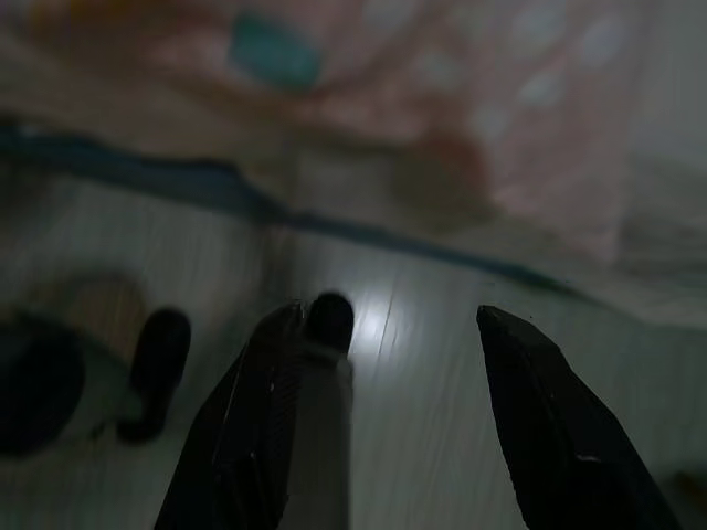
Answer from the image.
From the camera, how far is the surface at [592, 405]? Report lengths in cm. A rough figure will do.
about 7 cm
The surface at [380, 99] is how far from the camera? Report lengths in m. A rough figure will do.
about 0.17 m
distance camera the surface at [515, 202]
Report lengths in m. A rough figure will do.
about 0.19 m
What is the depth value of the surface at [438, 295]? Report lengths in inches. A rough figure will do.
about 26 in
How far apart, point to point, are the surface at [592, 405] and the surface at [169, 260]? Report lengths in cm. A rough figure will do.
about 64 cm
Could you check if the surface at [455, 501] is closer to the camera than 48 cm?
no
